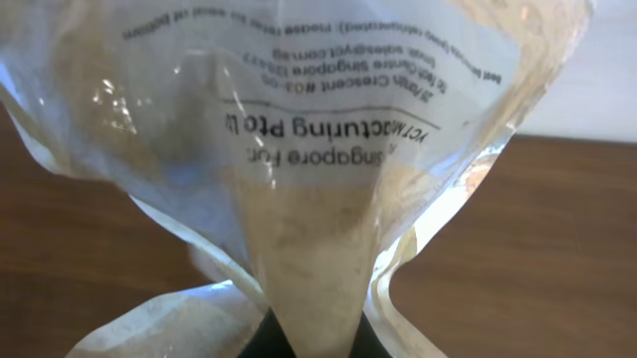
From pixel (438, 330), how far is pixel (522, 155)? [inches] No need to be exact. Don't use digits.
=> six inches
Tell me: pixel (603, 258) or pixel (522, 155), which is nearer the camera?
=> pixel (603, 258)
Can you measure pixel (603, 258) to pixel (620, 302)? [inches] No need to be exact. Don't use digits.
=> one inch
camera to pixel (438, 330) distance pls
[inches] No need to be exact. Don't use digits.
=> eight inches
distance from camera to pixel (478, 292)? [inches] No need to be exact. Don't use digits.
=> eight inches
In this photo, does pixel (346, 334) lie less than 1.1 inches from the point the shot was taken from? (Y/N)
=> N
